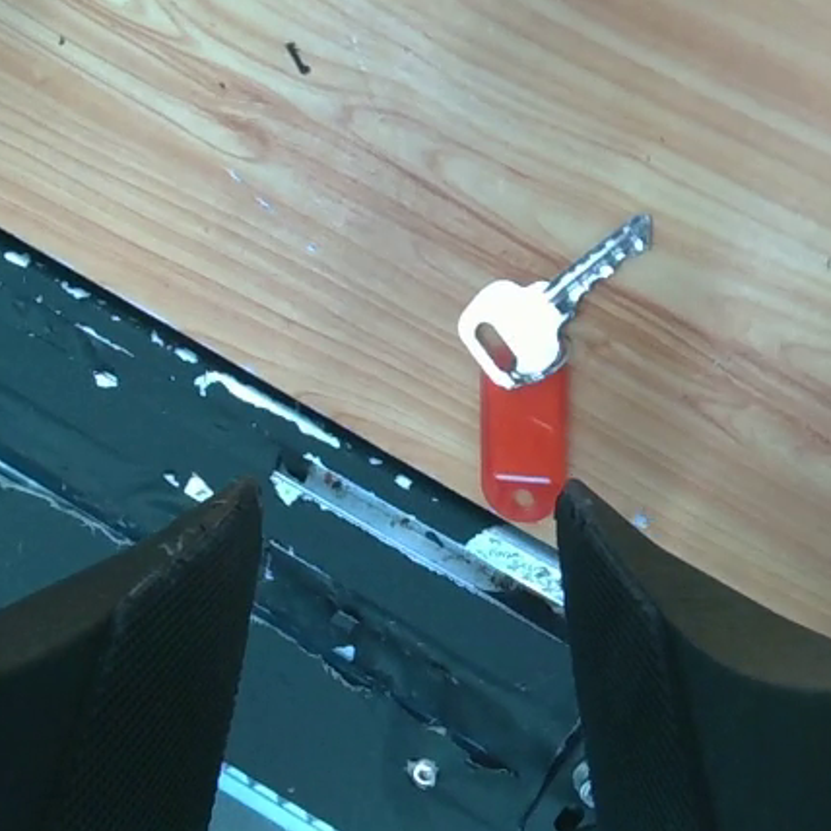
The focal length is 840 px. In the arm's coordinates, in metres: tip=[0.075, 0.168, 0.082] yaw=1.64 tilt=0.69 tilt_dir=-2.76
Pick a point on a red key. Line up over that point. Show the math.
Red key: at (525, 412)
Where the gripper would land: (486, 411)
Offset right in the picture ≈ 0.010 m
Offset up in the picture ≈ 0.000 m
Picture right, in the arm's axes = (cos(yaw), sin(yaw)) = (cos(1.64), sin(1.64)) = (-0.069, 0.998)
Picture up, in the arm's axes = (-sin(yaw), cos(yaw)) = (-0.998, -0.069)
Move = offset right × picture right + offset up × picture up = 0.010 × (-0.069, 0.998) + 0.000 × (-0.998, -0.069) = (-0.001, 0.010) m
Target = tip + move = (0.075, 0.168) + (-0.001, 0.010) = (0.074, 0.178) m
Distance to move = √((-0.001)² + 0.010²) = 0.010 m
Lined up before moving (within 0.02 m)? 0.010 < 0.02, so yes
